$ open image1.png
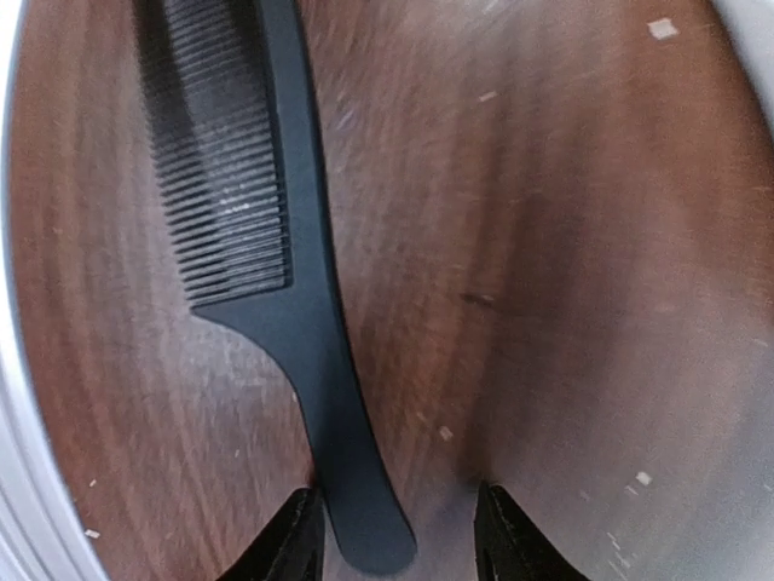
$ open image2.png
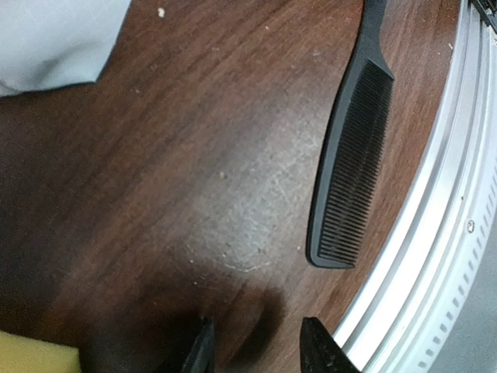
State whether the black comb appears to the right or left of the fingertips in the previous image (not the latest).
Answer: left
